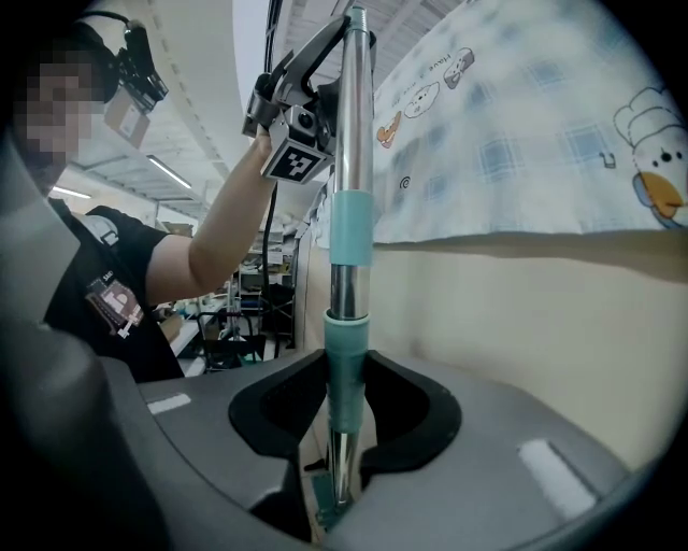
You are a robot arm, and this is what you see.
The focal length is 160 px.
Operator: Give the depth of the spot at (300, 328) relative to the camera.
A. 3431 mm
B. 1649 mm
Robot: B. 1649 mm
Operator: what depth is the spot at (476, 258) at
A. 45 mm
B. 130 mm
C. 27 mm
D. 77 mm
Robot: B. 130 mm
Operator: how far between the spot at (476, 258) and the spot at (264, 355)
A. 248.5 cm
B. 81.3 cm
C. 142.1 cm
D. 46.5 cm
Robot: A. 248.5 cm
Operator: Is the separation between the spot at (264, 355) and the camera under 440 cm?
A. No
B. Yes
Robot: B. Yes
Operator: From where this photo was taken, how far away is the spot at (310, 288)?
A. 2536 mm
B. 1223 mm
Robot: B. 1223 mm
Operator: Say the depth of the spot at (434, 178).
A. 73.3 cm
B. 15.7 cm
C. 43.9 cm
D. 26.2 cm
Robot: B. 15.7 cm
